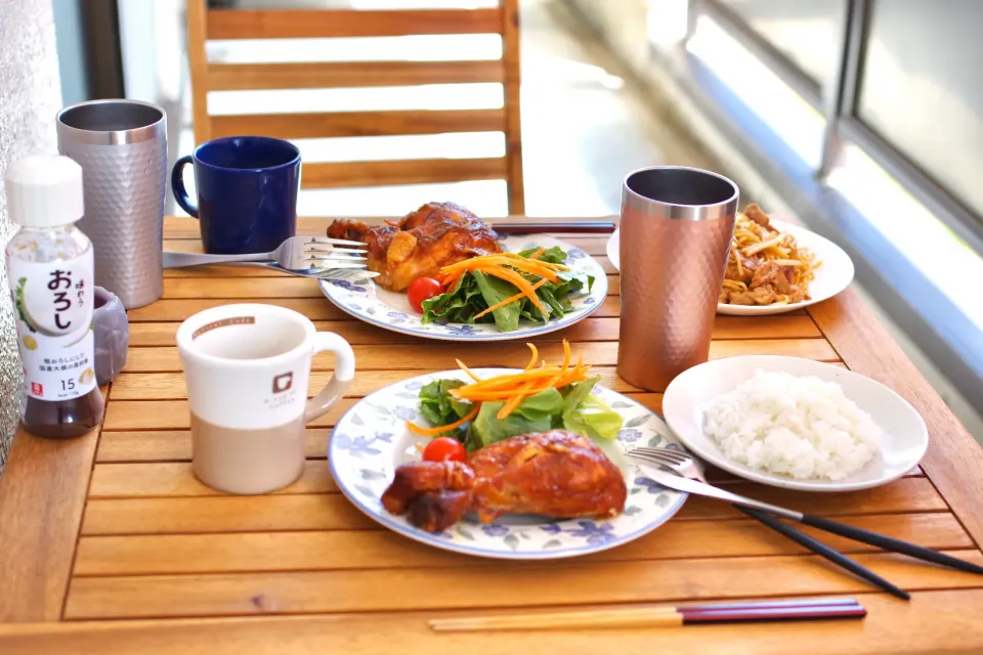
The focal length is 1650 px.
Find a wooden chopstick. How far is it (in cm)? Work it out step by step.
Position in the image: (660, 617)
Edge pixels: (430, 626), (863, 608)
Span in pixels = sqrt((863 - 430)^2 + (626 - 608)^2) = 433 px
True span: about 24.4 cm
Distance = focal length * true span / span in pixels = 1650 * 24.4 / 433 = 93.0 cm
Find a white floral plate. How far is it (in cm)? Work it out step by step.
Position in the image: (509, 534)
Edge pixels: (328, 451), (678, 507)
Span in pixels = sqrt((678 - 328)^2 + (507 - 451)^2) = 354 px
True span: about 21.7 cm
Distance = focal length * true span / span in pixels = 1650 * 21.7 / 354 = 101.1 cm
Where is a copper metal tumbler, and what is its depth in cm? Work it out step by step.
Position in the image: (671, 269)
Edge pixels: (652, 390), (685, 169)
Span in pixels = sqrt((685 - 652)^2 + (390 - 169)^2) = 223 px
True span: about 15.5 cm
Distance = focal length * true span / span in pixels = 1650 * 15.5 / 223 = 114.7 cm
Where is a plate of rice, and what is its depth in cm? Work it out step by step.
Position in the image: (796, 423)
Edge pixels: (663, 400), (927, 445)
Span in pixels = sqrt((927 - 663)^2 + (445 - 400)^2) = 268 px
True span: about 17.3 cm
Distance = focal length * true span / span in pixels = 1650 * 17.3 / 268 = 106.5 cm
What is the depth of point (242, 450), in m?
1.01
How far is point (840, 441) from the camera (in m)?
1.04
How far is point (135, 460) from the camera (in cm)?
106.0
